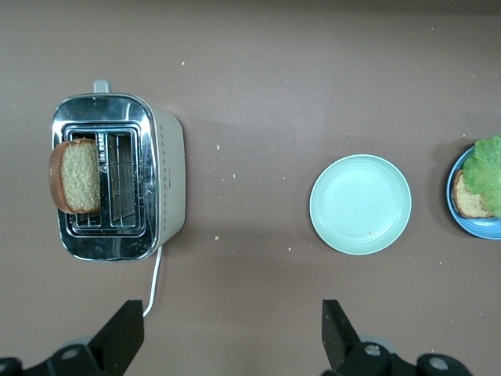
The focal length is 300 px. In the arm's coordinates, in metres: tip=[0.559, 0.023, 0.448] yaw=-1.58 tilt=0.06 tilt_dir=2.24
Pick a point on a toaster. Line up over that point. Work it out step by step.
Toaster: at (168, 180)
Spot straight below the gripper: (258, 194)
Gap right in the picture ≈ -0.138 m
Gap up in the picture ≈ 0.042 m
Picture right, in the arm's axes = (cos(yaw), sin(yaw)) = (cos(-1.58), sin(-1.58)) = (-0.009, -1.000)
Picture up, in the arm's axes = (-sin(yaw), cos(yaw)) = (1.000, -0.009)
Move = gap right × picture right + gap up × picture up = -0.138 × (-0.009, -1.000) + 0.042 × (1.000, -0.009) = (0.043, 0.138) m
Target = tip + move = (0.559, 0.023) + (0.043, 0.138) = (0.602, 0.161) m
Length of the move = √(0.043² + 0.138²) = 0.145 m
Lined up before moving (within 0.02 m)? 0.145 ≥ 0.02, so no
